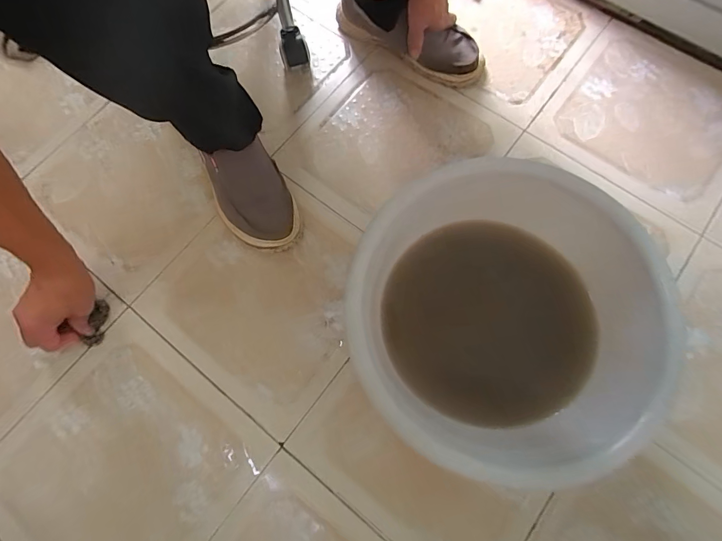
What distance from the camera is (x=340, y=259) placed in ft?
1.76

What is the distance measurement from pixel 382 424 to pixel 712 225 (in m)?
0.57

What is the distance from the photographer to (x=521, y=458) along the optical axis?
0.36 meters

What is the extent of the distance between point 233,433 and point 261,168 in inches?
14.50

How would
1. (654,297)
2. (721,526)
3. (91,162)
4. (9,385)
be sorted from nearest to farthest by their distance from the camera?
1. (654,297)
2. (721,526)
3. (9,385)
4. (91,162)

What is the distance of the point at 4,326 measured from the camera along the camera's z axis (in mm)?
530

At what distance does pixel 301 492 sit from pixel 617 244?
1.537 ft

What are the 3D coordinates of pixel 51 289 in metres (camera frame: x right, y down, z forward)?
(-0.382, 0.023, 0.445)

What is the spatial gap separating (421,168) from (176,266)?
408mm

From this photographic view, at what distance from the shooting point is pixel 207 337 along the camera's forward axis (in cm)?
51.1

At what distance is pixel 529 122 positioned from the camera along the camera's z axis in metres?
0.59

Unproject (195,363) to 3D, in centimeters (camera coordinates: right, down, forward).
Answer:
(-23.0, 12.9, 50.1)

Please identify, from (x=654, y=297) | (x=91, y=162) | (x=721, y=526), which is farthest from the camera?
(x=91, y=162)

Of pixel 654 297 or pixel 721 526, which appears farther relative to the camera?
pixel 721 526

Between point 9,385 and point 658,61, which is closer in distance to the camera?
point 9,385

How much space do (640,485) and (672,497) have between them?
3.9 centimetres

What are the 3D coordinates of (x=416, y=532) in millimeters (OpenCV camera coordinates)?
(66, 311, 428)

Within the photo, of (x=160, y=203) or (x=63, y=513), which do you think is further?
(x=160, y=203)

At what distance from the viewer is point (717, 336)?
1.599ft

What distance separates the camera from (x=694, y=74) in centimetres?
59.9

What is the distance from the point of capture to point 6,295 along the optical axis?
54.2 cm

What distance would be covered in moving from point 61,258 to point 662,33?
0.98m

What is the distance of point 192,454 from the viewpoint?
18.55 inches
